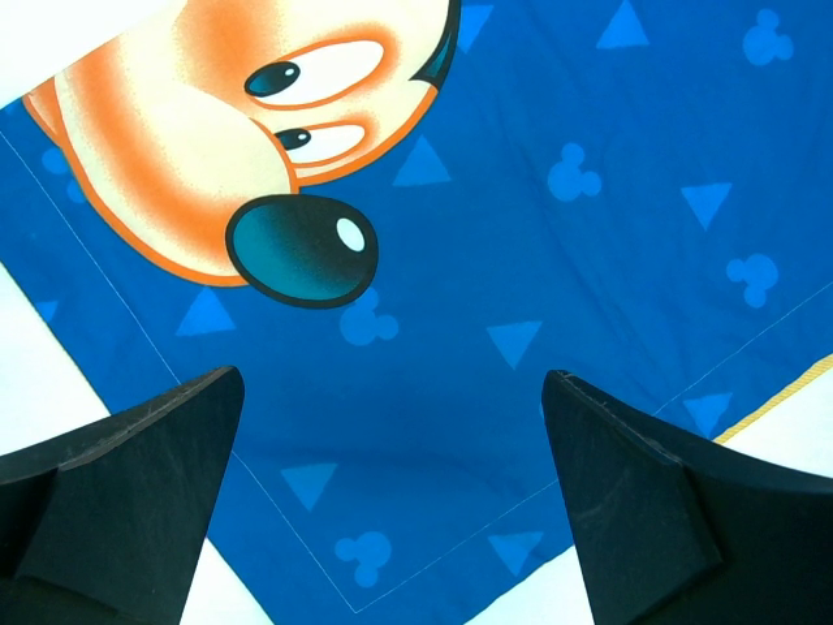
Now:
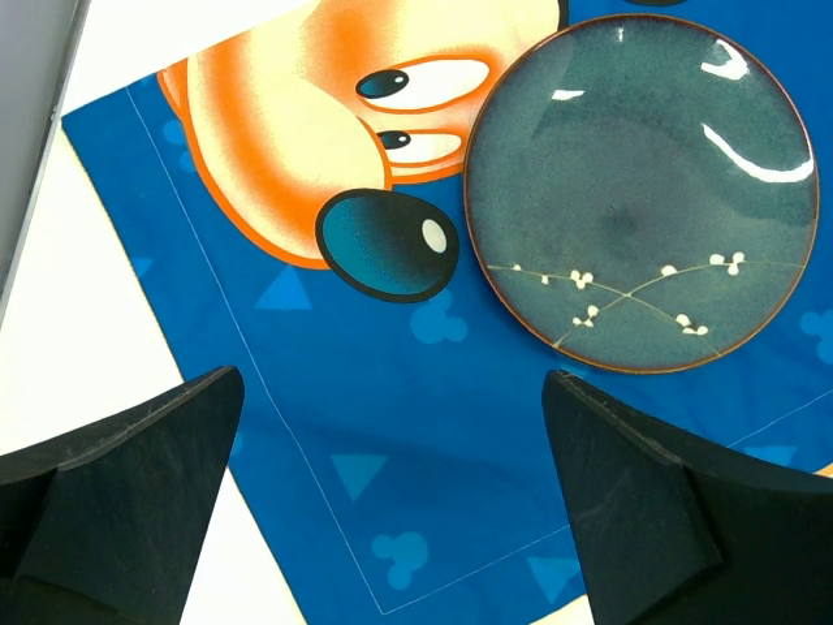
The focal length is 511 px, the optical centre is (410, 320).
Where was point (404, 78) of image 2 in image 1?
[294, 70]
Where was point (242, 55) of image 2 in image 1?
[114, 66]
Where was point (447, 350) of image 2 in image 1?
[380, 350]
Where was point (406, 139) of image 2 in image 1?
[306, 137]
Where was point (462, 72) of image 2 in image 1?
[355, 55]
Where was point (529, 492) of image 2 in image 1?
[481, 475]
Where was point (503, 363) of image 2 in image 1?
[438, 354]
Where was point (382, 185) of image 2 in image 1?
[288, 189]
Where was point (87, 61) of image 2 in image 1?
out of view
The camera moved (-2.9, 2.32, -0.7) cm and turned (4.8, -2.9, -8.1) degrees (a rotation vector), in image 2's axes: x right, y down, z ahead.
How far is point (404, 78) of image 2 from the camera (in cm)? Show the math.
Same point in image 1: (294, 70)
Lens distortion: small
Without the rotation = (294, 70) rotated by (-4.8, 2.9, 8.1) degrees = (356, 112)
Parallax in x = 356 - 404 = -48 px
Pixels from centre = 356 - 410 = -54 px
Depth = (focal length * move right - pixels from centre * move ahead) / parallax = (511 * (-2.9) - (-54) * (-0.7)) / (-48) = (-1481.9 - 37.8) / (-48) = -1519.7 / (-48) = 31.7 cm
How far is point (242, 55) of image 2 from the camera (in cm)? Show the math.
Same point in image 1: (114, 66)
Lens distortion: small
Without the rotation = (114, 66) rotated by (-4.8, 2.9, 8.1) degrees = (191, 88)
Parallax in x = 191 - 242 = -51 px
Pixels from centre = 191 - 410 = -219 px
Depth = (focal length * move right - pixels from centre * move ahead) / parallax = (511 * (-2.9) - (-219) * (-0.7)) / (-51) = (-1481.9 - 153.3) / (-51) = -1635.2 / (-51) = 32.1 cm
